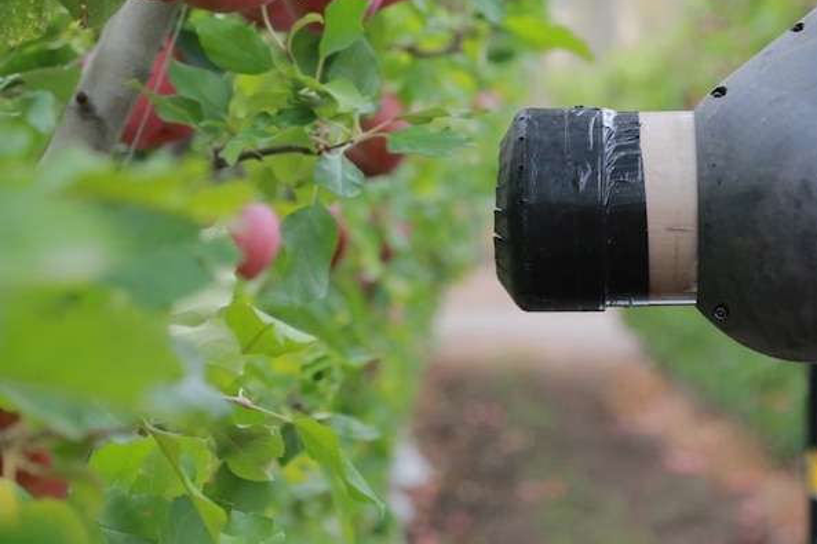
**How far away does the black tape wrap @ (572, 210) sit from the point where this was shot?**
98.0 cm

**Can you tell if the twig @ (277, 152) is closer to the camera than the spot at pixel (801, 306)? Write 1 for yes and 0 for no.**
0

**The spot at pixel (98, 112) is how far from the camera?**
115.2 cm

